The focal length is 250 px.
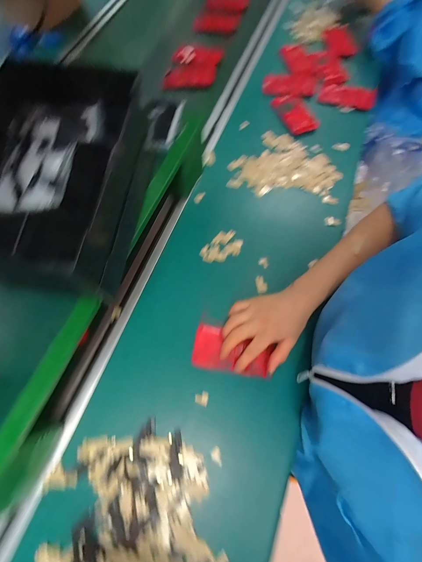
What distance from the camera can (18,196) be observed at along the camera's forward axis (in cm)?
27.3

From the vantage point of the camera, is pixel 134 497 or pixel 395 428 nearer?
pixel 395 428

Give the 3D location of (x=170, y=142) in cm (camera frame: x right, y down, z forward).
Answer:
(-6.5, -22.3, 39.8)

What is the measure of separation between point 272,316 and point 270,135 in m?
0.422

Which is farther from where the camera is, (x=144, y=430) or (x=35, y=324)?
(x=144, y=430)

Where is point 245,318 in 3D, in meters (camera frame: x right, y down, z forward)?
(0.048, 0.053, 0.347)

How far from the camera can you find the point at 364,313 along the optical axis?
0.866 feet

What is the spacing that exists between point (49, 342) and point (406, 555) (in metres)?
0.371

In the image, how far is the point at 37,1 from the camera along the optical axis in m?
0.607

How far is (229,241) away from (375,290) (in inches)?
10.09

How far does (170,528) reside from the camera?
0.312 meters

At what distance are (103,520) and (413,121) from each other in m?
1.183

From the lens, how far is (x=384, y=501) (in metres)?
0.199

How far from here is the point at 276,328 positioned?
1.119ft

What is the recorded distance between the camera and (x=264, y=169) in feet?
1.674

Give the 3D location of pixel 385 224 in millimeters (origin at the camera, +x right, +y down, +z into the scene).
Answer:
(238, -78, 338)

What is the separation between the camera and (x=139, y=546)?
1.001 ft

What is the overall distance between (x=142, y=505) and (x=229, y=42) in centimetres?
106.1

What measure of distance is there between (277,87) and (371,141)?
385 mm

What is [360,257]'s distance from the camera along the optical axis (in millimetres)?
349

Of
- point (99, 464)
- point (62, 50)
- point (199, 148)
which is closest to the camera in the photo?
point (99, 464)

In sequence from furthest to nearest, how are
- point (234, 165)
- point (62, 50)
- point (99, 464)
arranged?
1. point (62, 50)
2. point (234, 165)
3. point (99, 464)
